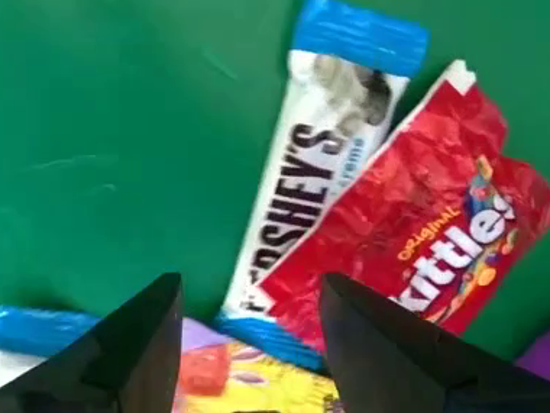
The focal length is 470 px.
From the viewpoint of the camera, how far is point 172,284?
95 millimetres

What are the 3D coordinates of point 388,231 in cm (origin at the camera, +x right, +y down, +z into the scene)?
(3.0, 0.7, 13.1)

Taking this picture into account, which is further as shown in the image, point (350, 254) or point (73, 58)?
point (350, 254)

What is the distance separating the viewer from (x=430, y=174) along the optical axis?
132 millimetres

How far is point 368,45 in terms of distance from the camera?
12.2cm

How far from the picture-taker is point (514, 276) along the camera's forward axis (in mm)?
167

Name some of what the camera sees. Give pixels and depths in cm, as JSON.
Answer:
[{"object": "white-blue bar", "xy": [320, 167], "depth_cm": 12.5}, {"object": "red packet", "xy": [416, 225], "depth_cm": 13.2}]

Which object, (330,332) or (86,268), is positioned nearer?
(330,332)

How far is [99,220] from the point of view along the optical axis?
0.387ft

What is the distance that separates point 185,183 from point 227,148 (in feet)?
0.047

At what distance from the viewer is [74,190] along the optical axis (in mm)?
114

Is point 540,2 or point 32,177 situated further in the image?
point 540,2

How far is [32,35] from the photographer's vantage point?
101mm

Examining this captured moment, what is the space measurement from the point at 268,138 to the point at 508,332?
11.5cm

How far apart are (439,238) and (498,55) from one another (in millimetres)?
54

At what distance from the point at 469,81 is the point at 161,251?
0.308 feet

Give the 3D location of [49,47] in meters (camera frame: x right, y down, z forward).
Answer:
(-0.052, -0.037, 0.103)

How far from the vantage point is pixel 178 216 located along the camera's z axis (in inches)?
4.90
